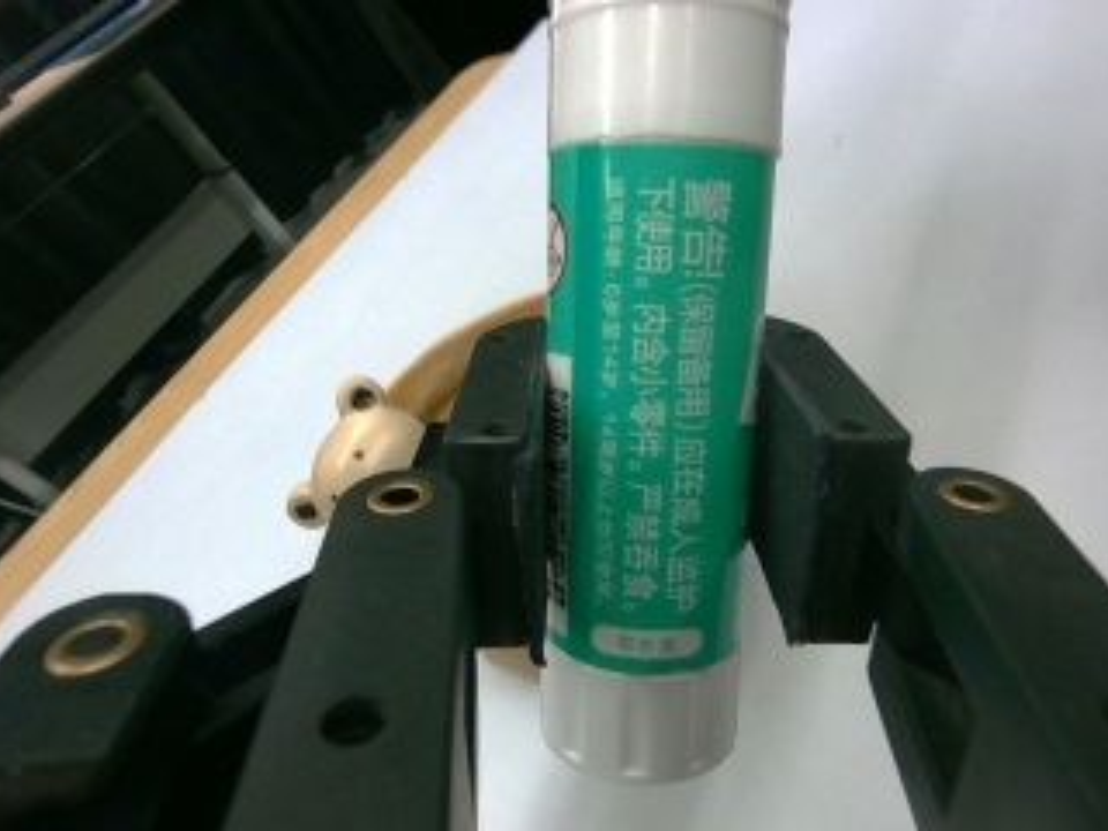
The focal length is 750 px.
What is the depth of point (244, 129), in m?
2.14
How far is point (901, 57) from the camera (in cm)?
34.9
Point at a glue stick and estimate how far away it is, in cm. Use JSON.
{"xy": [649, 431], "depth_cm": 8.9}
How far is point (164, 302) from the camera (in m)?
1.70
